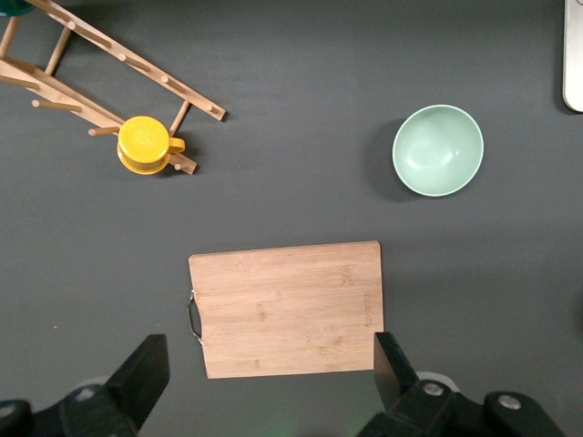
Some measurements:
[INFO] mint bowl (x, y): 437,150
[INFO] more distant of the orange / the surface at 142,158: no orange in view
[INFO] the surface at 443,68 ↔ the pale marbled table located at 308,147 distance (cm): pale marbled table not found
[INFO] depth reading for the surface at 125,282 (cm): 64.1
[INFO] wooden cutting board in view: yes
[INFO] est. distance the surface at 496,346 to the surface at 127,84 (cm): 78.9
